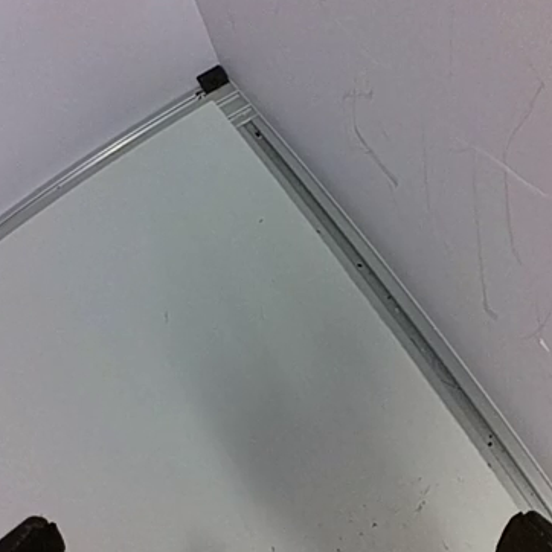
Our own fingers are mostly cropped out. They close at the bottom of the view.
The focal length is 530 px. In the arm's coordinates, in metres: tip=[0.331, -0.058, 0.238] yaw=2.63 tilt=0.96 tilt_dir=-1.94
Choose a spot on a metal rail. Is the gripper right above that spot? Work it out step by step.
Metal rail: at (420, 322)
Going straight down, the gripper lands at: (368, 539)
Offset right in the picture ≈ 0.044 m
Offset up in the picture ≈ 0.144 m
Picture right, in the arm's axes = (cos(yaw), sin(yaw)) = (cos(2.63), sin(2.63)) = (-0.872, 0.490)
Picture up, in the arm's axes = (-sin(yaw), cos(yaw)) = (-0.490, -0.872)
Move = offset right * picture right + offset up * picture up = 0.044 * (-0.872, 0.490) + 0.144 * (-0.490, -0.872) = (-0.109, -0.104) m
Goal = tip + move = (0.331, -0.058) + (-0.109, -0.104) = (0.222, -0.162) m
Distance to move = sqrt((-0.109)^2 + (-0.104)^2) = 0.151 m
Lined up (within 0.02 m)? 0.151 >= 0.02, so no
